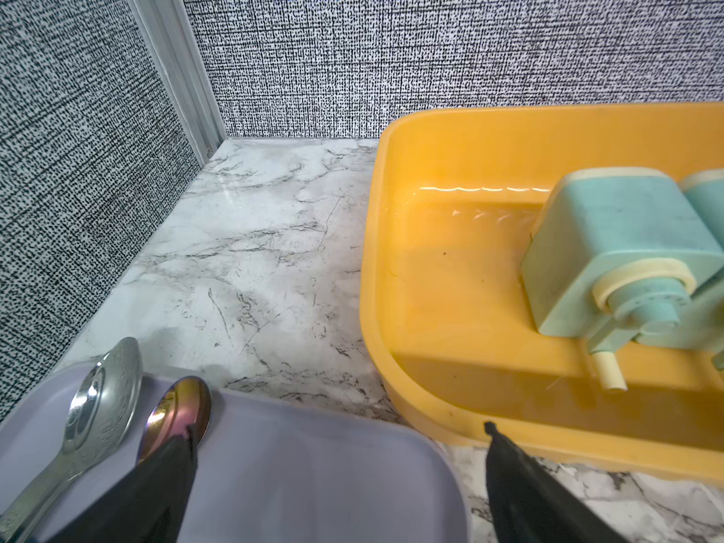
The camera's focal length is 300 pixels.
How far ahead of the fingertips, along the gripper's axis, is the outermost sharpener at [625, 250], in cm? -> Looks like 6.5cm.
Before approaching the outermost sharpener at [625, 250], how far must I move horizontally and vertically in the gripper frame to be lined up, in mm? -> It's 132mm to the right and 37mm up.
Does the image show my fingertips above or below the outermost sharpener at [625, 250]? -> In the image, the fingertips are below the outermost sharpener at [625, 250].
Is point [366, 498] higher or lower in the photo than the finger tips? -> In the photo, point [366, 498] appears lower than the finger tips.
